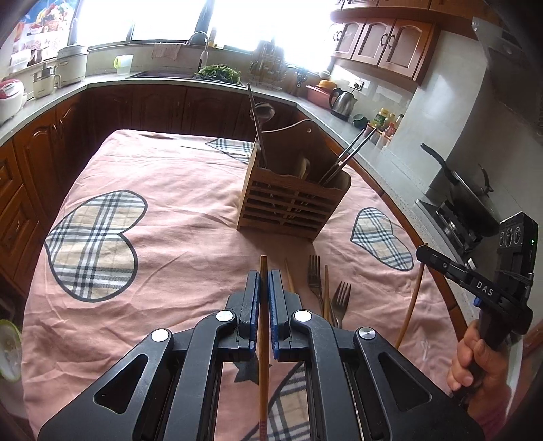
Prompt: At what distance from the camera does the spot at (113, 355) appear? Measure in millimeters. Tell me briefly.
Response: In this image, the depth of the spot at (113, 355) is roughly 144mm.

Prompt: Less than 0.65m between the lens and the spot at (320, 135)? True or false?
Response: True

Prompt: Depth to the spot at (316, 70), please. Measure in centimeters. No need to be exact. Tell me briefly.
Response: The distance from the camera to the spot at (316, 70) is 160cm.

